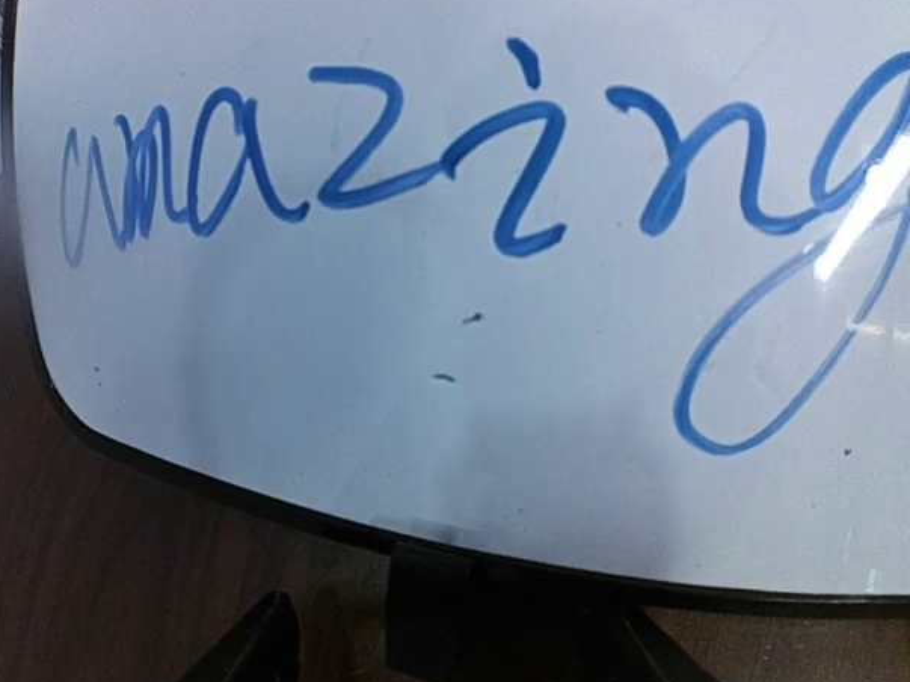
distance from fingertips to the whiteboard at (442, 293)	6.6 cm
